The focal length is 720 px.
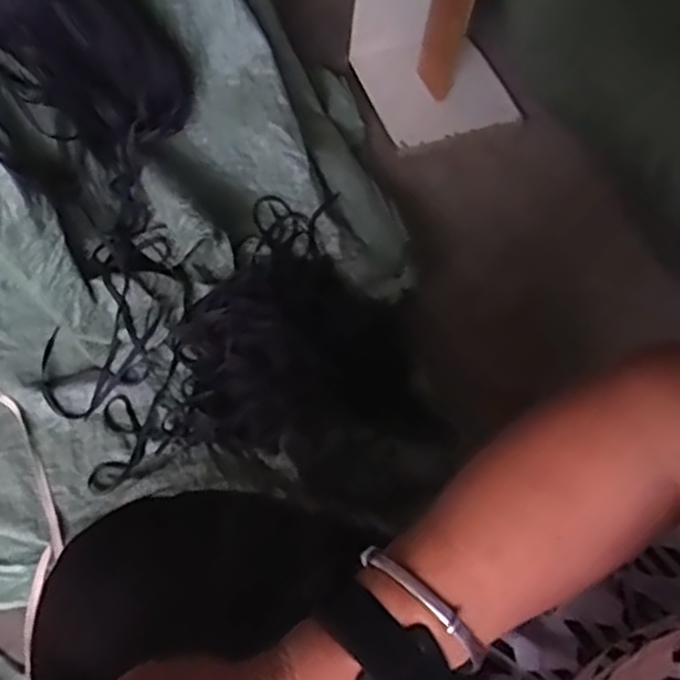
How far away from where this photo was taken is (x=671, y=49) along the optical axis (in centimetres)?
89.6

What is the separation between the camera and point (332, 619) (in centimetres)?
30.2

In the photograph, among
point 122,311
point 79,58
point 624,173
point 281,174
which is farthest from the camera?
point 624,173

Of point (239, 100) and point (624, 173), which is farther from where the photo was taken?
point (624, 173)

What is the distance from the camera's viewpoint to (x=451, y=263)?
3.449 ft

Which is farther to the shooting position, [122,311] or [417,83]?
[417,83]

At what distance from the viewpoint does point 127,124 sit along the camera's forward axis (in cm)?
84.6

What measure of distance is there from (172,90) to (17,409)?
0.434 meters

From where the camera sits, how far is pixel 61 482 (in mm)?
806

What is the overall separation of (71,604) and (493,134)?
36.64 inches

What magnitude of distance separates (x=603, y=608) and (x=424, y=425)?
0.484 metres

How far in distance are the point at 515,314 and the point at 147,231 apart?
1.736 feet

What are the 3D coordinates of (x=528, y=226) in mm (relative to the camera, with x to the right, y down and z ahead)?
(267, -164, 1038)

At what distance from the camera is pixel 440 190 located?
1067 mm

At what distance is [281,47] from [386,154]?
225mm

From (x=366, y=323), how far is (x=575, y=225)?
34.7 cm

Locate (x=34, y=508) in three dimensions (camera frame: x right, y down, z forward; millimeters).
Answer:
(-339, 186, 790)

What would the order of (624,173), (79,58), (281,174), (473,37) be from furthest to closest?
(473,37)
(624,173)
(281,174)
(79,58)

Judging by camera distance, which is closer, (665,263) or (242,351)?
(242,351)

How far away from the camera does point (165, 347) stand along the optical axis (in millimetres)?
872

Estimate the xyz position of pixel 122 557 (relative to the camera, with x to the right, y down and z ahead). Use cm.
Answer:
(-12.9, 12.8, 43.1)

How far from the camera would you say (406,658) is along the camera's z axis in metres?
0.297

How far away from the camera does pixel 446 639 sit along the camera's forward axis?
0.303 m
